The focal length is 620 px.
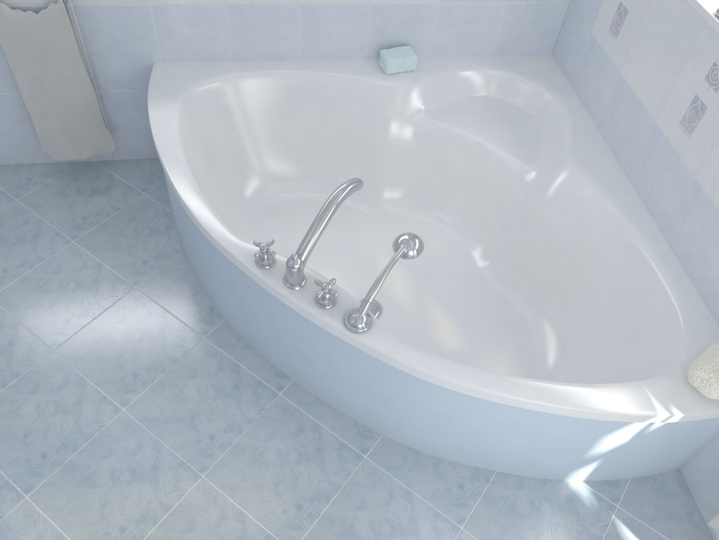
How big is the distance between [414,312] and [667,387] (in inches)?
33.7

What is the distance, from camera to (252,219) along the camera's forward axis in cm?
239

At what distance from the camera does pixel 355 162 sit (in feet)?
7.98

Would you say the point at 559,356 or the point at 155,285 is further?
the point at 155,285

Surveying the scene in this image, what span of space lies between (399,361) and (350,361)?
0.63ft

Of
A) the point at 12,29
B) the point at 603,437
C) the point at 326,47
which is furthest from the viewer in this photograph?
the point at 326,47

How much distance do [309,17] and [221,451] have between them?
151cm

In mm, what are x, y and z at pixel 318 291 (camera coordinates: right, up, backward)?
(-110, -57, -1661)

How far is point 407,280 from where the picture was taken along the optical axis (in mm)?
2257

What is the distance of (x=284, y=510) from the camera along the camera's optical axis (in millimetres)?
1731

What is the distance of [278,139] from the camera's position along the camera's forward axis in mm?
2416

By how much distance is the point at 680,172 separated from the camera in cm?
180

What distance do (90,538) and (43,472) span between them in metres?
0.25

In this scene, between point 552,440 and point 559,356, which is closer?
point 552,440

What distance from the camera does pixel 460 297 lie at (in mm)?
2227

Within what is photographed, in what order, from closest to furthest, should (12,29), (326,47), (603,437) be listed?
(603,437) → (12,29) → (326,47)

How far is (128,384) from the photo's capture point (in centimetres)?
194

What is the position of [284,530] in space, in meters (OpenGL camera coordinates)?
(-0.21, -0.71, -1.70)

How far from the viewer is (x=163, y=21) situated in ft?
7.08

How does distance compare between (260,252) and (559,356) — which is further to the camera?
(559,356)

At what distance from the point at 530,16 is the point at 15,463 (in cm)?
229

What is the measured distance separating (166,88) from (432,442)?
1.48 metres

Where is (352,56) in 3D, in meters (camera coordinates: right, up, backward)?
(-0.03, 0.81, -2.37)
